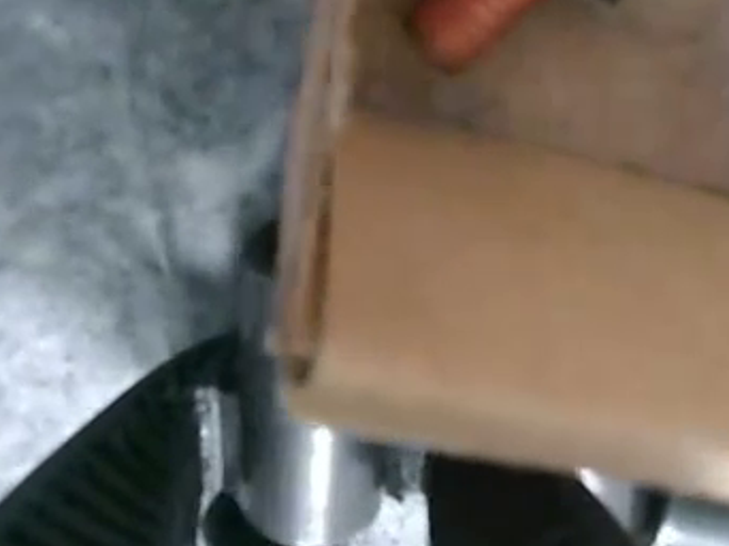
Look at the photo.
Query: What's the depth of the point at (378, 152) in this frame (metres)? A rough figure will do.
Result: 0.09m
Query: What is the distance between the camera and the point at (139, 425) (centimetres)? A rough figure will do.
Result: 10cm
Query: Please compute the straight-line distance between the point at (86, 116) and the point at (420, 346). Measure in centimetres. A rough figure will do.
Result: 6cm
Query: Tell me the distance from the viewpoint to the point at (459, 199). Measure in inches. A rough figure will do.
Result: 3in
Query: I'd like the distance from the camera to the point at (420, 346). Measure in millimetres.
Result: 64mm
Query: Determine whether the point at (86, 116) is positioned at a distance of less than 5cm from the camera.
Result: nope
